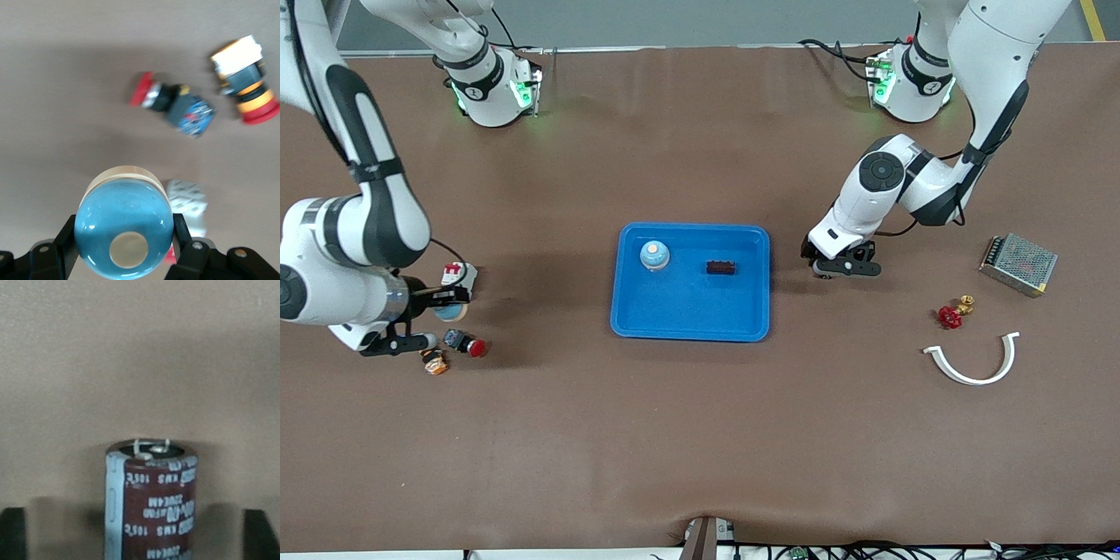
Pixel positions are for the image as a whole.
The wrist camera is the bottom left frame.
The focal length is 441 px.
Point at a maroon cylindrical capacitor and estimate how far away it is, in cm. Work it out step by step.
Location: (151, 523)
Edges: (105, 521), (194, 524)
Size in pixels = √((194 - 105)² + (524 - 521)²) = 89 px
Actual size ≈ 2.8 cm
Distance from the camera = focal length × actual size / size in pixels = 441 × 2.8 / 89 = 13.9 cm
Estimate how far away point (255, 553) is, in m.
0.134
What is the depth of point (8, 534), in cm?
13.7
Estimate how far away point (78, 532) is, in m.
0.160
